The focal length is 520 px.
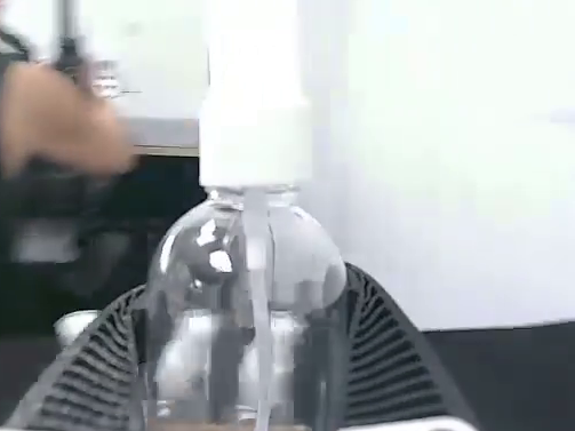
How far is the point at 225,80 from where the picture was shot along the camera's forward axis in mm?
99

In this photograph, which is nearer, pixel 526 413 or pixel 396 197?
pixel 526 413

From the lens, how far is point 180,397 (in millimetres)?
106

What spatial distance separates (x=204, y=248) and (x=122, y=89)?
110.7 cm

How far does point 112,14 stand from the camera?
1.080 m

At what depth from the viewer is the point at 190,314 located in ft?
0.345

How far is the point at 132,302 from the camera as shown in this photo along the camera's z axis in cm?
11.5

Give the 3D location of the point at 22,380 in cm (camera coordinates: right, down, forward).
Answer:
(-21.8, 13.5, 42.7)

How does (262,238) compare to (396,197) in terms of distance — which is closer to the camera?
(262,238)

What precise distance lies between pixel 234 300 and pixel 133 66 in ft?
3.633

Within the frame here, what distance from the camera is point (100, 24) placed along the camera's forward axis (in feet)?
3.558

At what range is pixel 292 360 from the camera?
10.7cm

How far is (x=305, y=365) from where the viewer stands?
108 mm

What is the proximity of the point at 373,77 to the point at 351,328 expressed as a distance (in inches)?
44.97

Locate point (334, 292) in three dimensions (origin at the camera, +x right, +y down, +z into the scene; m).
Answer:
(0.010, 0.016, 0.111)

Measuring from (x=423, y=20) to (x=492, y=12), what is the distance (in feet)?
0.639

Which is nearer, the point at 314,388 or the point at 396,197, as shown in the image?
the point at 314,388

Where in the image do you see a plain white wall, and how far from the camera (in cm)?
(481, 95), 84.2 cm
